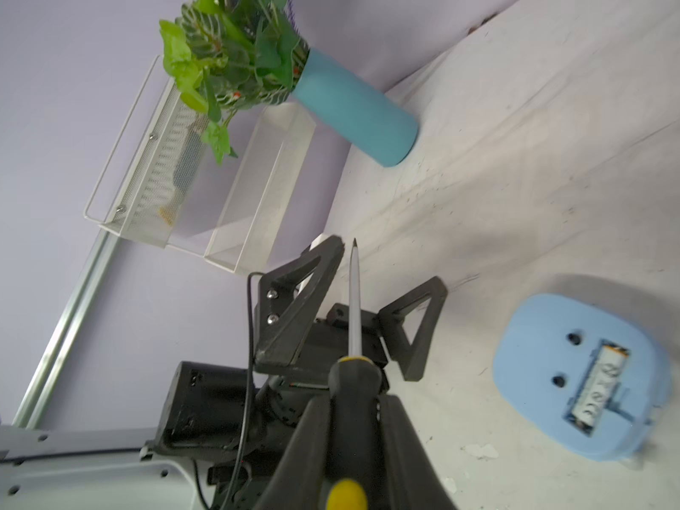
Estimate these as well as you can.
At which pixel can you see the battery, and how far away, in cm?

(600,387), 17.8cm

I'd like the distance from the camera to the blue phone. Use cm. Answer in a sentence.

The camera can't see the blue phone from here.

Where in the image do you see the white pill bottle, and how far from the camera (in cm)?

This image doesn't seem to have a white pill bottle in it.

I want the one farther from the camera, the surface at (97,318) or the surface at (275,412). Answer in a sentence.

Looking at the surface at (97,318) and the surface at (275,412), the one further back is the surface at (97,318).

